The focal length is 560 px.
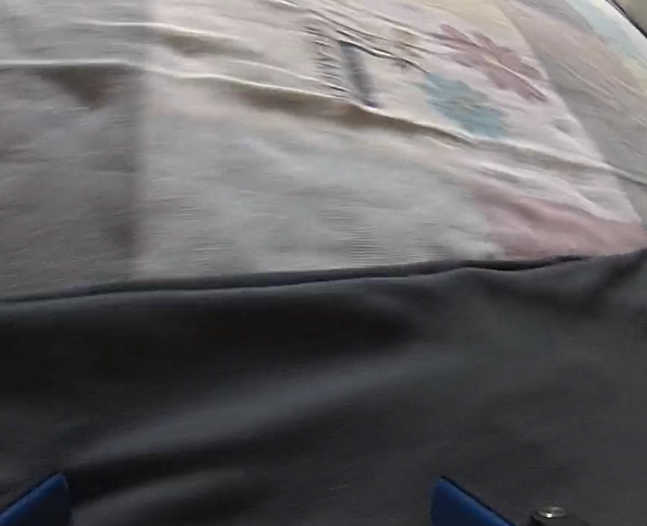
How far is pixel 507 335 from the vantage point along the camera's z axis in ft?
0.722

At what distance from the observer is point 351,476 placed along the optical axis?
0.160 meters

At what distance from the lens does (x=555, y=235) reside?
30.4 centimetres

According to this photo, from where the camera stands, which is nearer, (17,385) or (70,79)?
(17,385)

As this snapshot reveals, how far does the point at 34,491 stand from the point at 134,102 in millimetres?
180

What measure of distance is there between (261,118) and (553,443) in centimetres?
19.1

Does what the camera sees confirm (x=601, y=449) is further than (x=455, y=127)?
No

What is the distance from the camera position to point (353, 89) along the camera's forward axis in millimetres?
312

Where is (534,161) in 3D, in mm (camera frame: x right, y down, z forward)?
(142, -70, 351)

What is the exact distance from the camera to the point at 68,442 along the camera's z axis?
0.447ft

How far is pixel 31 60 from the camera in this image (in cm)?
23.1

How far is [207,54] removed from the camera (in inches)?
10.97

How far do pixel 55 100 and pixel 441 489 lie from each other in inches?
8.45

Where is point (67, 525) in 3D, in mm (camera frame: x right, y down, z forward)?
(-65, 66, 121)

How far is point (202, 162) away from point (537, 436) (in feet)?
0.563

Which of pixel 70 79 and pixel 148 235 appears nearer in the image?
pixel 148 235

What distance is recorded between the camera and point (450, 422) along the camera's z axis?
7.22 inches

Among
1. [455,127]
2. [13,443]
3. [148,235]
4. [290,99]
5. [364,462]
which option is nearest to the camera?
[13,443]

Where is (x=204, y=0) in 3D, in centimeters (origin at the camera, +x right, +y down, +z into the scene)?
(-6.9, -16.9, 32.0)

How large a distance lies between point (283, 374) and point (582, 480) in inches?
5.02

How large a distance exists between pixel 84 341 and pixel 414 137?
0.705 ft

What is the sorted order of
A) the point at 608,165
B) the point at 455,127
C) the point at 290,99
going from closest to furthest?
the point at 290,99
the point at 455,127
the point at 608,165

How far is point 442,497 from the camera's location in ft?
0.425
